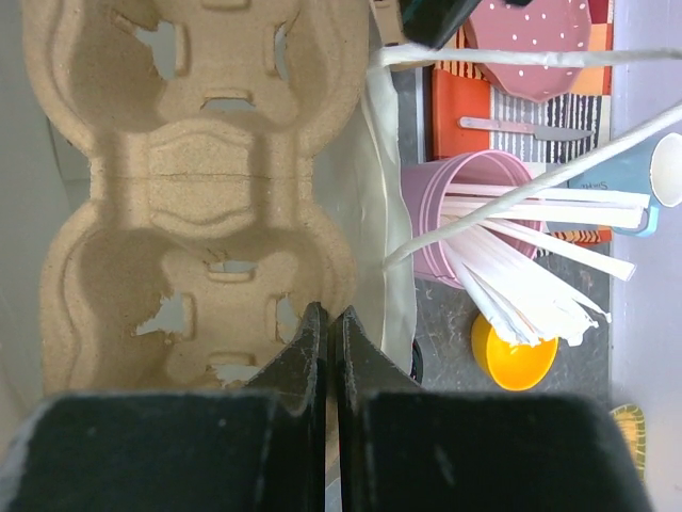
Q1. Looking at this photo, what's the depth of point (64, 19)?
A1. Approximately 12.2 centimetres

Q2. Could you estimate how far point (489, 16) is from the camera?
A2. Approximately 47.0 centimetres

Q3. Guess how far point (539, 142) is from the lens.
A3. Approximately 53.0 centimetres

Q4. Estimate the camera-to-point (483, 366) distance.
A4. Approximately 46.3 centimetres

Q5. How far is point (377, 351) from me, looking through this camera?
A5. Approximately 10.0 centimetres

